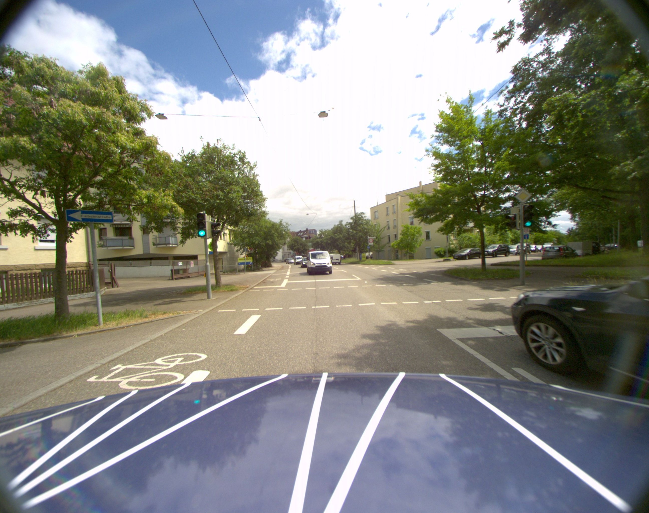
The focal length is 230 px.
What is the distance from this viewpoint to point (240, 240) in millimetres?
31337

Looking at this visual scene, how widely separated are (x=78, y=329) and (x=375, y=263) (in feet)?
95.8

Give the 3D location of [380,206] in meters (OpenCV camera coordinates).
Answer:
(12.03, -11.55, 49.82)

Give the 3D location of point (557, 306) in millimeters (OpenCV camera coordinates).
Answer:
(6718, 1379, 6600)

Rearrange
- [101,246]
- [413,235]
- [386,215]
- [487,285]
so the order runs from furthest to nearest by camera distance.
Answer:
[386,215]
[413,235]
[101,246]
[487,285]

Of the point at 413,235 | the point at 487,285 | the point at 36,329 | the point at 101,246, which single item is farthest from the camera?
the point at 413,235

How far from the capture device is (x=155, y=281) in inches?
758

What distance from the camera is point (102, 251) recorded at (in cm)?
2523

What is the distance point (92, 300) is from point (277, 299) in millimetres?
9103

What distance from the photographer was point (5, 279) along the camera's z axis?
33.9ft

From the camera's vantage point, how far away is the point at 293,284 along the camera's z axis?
45.9 ft

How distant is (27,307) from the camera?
8.88 m

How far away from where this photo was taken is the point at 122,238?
80.9ft

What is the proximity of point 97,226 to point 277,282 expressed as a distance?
33.6ft

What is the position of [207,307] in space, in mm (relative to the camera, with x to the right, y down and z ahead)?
(-4075, 1671, 7824)

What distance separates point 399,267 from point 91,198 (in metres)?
23.5

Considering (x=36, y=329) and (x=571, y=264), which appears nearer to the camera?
(x=36, y=329)

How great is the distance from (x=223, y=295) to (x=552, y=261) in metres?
25.2

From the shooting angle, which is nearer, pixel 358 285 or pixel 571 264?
pixel 358 285

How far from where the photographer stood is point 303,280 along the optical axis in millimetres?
15983

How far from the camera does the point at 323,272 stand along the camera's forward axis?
60.4ft

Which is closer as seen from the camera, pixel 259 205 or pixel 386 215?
pixel 259 205

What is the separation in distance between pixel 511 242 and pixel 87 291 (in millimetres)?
67199
